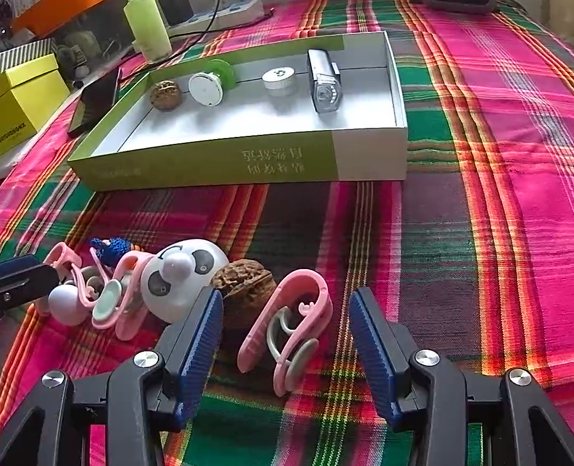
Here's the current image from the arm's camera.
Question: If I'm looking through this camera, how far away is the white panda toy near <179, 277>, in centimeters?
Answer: 14.1 centimeters.

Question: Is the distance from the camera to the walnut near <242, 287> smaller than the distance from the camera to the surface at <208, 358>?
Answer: No.

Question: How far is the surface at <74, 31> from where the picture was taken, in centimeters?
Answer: 48.2 centimeters.

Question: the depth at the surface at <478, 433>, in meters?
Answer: 0.090 meters.

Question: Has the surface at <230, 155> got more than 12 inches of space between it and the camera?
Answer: No.

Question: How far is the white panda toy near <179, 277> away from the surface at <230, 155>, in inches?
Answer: 3.0 inches.

